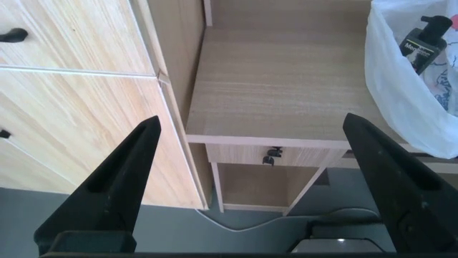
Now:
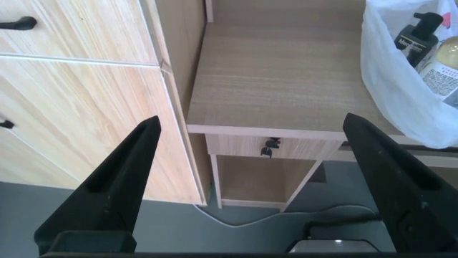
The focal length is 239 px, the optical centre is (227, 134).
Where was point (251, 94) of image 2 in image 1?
[252, 102]
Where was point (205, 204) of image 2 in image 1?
[206, 208]
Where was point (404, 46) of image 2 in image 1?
[411, 50]
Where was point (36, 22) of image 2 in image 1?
[27, 34]
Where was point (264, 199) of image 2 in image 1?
[266, 203]
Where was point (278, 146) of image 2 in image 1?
[280, 155]
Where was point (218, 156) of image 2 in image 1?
[219, 164]
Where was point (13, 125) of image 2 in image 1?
[9, 134]
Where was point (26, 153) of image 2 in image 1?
[25, 161]
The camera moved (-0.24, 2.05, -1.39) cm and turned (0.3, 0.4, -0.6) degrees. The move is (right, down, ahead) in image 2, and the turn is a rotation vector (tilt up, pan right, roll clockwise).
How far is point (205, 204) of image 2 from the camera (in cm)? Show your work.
Same point in image 1: (206, 208)
Lens distortion: small
Corrected for the turn = (206, 208) rotated by (-0.3, -0.4, 0.6) degrees = (203, 209)
Disparity in y = 209 − 204 = 5 px, too small to triangulate
Depth by eye ≈ 102.7 cm
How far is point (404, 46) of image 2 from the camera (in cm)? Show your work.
Same point in image 1: (411, 50)
Lens distortion: small
Corrected for the turn = (411, 50) rotated by (-0.3, -0.4, 0.6) degrees = (409, 54)
Disparity in y = 54 − 46 = 8 px, too small to triangulate
Depth by eye ≈ 45.6 cm
